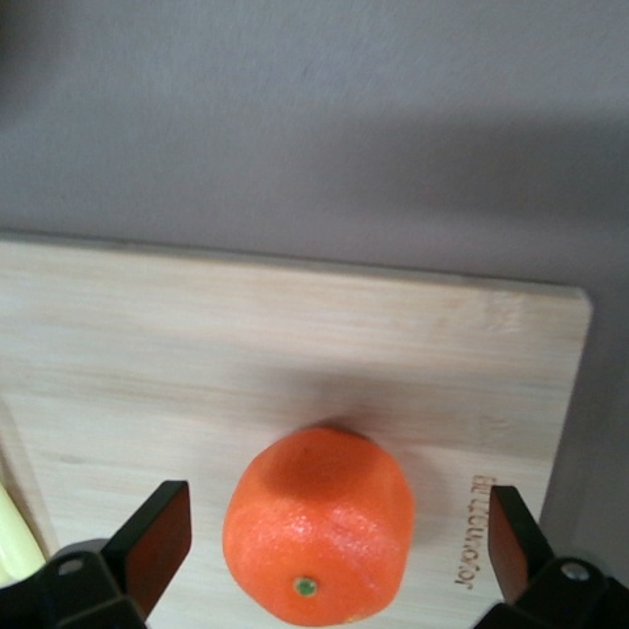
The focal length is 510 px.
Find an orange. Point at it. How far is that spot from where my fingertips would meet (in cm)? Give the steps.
Where the fingertips would meet: pixel (340, 512), depth ≈ 16.4 cm
Orange: pixel (321, 523), depth ≈ 17.3 cm
Forward = object depth - fingertip depth = 17.3 - 16.4 = 0.9 cm
Right of the fingertips ≈ -0.7 cm
Down from the fingertips ≈ 0.7 cm
Straight-line distance = √(forward² + right² + down²) = √(0.9² + (-0.7)² + 0.7²) = 1.3 cm
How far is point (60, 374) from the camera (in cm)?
22.5
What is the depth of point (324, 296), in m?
0.196
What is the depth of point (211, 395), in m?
0.220
